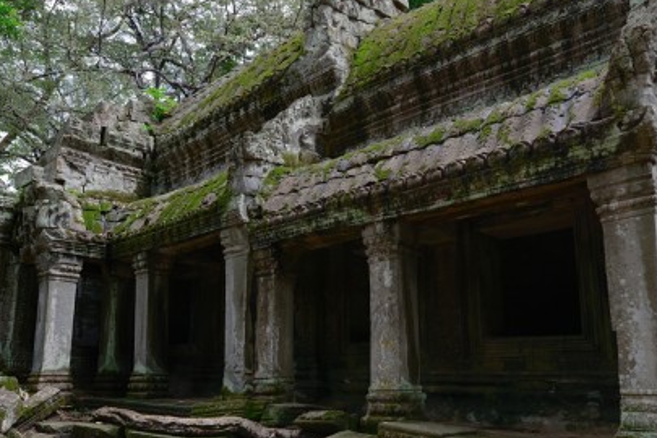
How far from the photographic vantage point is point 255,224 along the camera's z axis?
21.9 feet

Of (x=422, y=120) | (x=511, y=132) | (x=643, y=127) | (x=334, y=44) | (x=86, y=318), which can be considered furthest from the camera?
(x=86, y=318)

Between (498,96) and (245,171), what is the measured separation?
3116 mm

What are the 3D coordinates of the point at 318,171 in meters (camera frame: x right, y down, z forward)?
(-0.08, -0.50, 6.48)

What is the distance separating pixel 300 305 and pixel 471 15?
4.46 meters

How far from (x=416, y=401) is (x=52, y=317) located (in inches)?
245

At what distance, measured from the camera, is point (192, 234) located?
7.72 m

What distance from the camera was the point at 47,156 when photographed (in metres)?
10.4

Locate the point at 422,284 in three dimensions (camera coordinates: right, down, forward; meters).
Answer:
(1.25, 0.88, 7.13)

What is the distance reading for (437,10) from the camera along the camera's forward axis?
8.12 meters

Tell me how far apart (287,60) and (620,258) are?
696cm

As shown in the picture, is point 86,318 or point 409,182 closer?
point 409,182

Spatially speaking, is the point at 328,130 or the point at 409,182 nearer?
the point at 409,182

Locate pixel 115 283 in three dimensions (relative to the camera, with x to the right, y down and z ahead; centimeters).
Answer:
(-356, 114, 964)

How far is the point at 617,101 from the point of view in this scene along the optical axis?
398 centimetres

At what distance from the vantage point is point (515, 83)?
253 inches

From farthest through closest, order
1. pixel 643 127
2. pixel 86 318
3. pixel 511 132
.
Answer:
pixel 86 318, pixel 511 132, pixel 643 127

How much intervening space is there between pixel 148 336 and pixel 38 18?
1409 centimetres

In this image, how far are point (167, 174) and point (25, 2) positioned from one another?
34.9 feet

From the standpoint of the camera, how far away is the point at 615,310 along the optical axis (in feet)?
12.5

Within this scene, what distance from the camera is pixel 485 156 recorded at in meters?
4.58

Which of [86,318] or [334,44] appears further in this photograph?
[86,318]

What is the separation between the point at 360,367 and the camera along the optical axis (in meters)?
7.65
